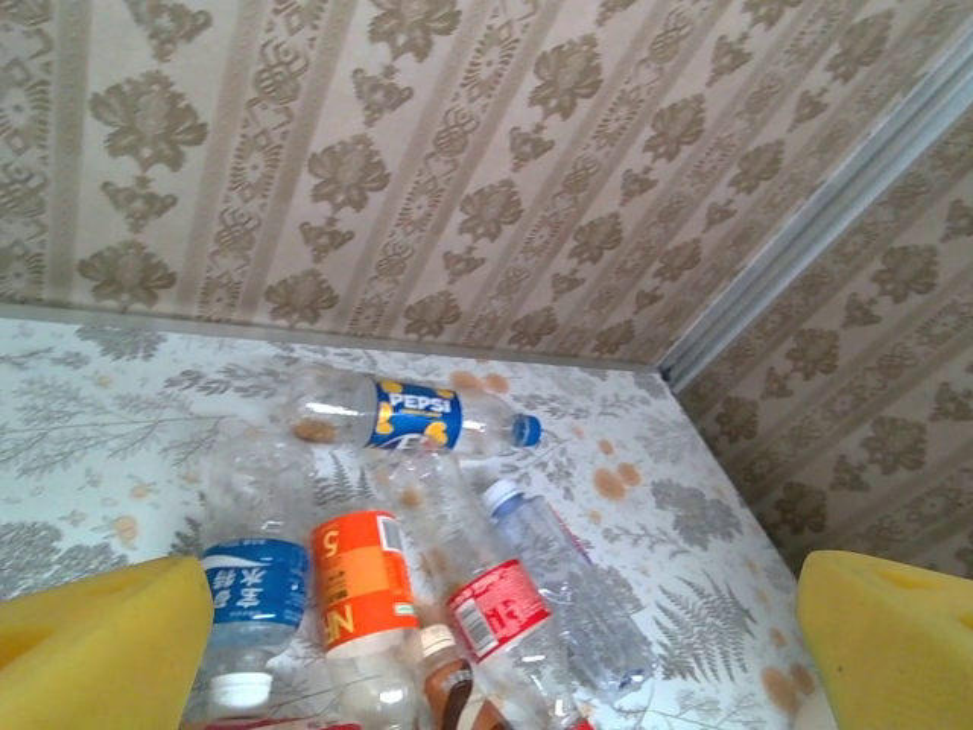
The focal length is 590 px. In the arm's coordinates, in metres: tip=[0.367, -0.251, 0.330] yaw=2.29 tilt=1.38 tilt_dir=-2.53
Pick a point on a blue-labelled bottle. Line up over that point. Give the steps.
Blue-labelled bottle: pixel (336, 406)
Where the gripper would land: below the image
Offset right in the image ≈ -0.004 m
Offset up in the image ≈ 0.292 m
Image right, in the arm's axes = (cos(yaw), sin(yaw)) = (cos(2.29), sin(2.29)) = (-0.659, 0.752)
Image up, in the arm's axes = (-sin(yaw), cos(yaw)) = (-0.752, -0.659)
Move = offset right · image right + offset up · image up = -0.004 · (-0.659, 0.752) + 0.292 · (-0.752, -0.659) = (-0.217, -0.195) m
Goal = tip + move = (0.367, -0.251) + (-0.217, -0.195) = (0.150, -0.446) m
Length of the move = √((-0.217)² + (-0.195)²) = 0.292 m
Lined up before the move (within 0.02 m)? 0.292 ≥ 0.02, so no
